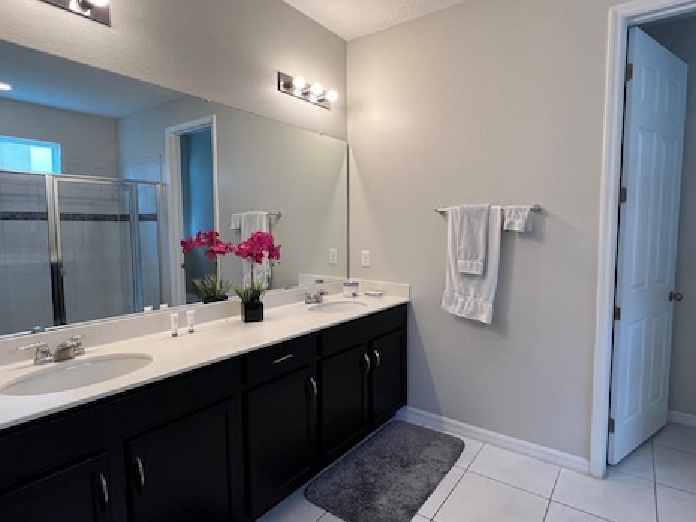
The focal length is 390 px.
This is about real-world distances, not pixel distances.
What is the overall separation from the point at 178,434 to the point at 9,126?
4.17ft

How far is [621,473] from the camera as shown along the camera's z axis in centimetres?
199

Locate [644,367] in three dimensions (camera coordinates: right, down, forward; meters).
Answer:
(1.76, 0.63, 2.13)

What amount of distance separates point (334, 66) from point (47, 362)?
2.38 meters

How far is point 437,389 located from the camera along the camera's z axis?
2.58 m

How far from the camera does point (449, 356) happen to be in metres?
2.50

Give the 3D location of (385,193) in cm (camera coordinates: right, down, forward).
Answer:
(29, -47, 275)

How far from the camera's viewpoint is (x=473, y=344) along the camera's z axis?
7.84 ft

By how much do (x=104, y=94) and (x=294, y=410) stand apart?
161 centimetres

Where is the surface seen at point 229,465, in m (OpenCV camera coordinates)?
(-0.46, 0.83, 1.65)

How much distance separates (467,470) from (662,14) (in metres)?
2.52

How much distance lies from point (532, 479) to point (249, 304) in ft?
5.87

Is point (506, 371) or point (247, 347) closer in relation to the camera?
point (247, 347)

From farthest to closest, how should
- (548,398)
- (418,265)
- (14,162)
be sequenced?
(418,265) → (548,398) → (14,162)

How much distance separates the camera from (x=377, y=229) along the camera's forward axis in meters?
2.81

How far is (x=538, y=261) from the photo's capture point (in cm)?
211

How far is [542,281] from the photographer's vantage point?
2.10 metres

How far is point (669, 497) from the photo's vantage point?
179 centimetres

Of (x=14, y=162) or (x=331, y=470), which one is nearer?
(x=14, y=162)

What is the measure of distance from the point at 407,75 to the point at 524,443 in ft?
7.97

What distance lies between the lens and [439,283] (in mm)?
2526

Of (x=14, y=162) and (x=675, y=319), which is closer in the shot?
(x=14, y=162)

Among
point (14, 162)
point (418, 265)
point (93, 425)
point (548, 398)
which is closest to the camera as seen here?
point (93, 425)
